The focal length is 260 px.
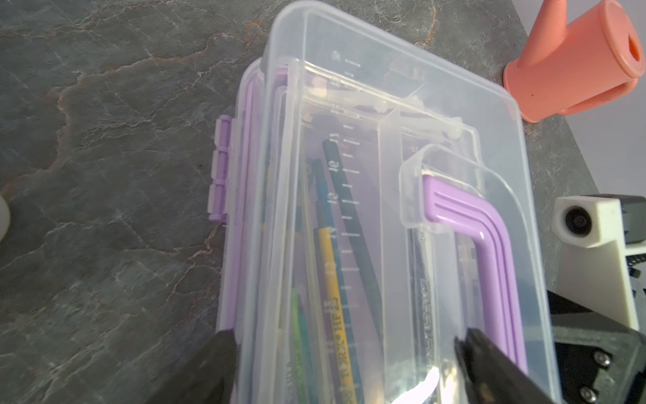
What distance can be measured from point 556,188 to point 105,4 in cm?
54.7

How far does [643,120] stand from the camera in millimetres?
377

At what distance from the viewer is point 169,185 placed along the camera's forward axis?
185 millimetres

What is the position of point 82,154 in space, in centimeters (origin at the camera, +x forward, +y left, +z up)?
(17.1, 14.6, 2.7)

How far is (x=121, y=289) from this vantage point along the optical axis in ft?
0.542

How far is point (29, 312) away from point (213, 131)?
13.6 cm

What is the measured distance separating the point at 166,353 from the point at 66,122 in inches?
5.68

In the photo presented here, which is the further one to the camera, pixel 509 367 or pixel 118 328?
pixel 118 328

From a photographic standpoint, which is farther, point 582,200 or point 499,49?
point 499,49

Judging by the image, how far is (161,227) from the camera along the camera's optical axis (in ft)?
0.585

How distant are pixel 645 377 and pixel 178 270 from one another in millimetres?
260

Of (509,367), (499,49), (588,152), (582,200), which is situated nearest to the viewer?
(509,367)

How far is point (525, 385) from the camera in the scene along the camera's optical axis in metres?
0.065

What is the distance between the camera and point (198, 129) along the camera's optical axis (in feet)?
0.650

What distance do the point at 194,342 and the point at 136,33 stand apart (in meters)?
0.203

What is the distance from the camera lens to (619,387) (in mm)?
120

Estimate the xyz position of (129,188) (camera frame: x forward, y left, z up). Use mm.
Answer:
(176, 122, 8)

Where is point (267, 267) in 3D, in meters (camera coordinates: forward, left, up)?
(0.095, 0.019, -0.021)

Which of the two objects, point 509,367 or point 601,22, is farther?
point 601,22

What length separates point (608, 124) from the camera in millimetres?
401

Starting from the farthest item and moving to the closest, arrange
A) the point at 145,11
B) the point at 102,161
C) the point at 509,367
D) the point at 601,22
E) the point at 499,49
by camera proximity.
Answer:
the point at 499,49
the point at 601,22
the point at 145,11
the point at 102,161
the point at 509,367

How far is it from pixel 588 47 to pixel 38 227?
51.1 cm

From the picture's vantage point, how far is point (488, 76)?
0.355 meters
